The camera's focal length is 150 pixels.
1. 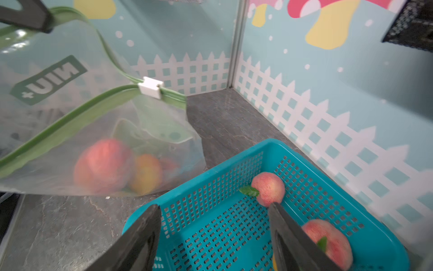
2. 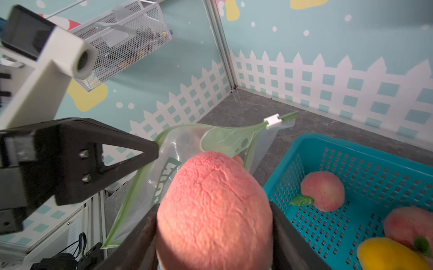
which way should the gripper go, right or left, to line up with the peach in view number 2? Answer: Right.
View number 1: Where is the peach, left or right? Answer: Right.
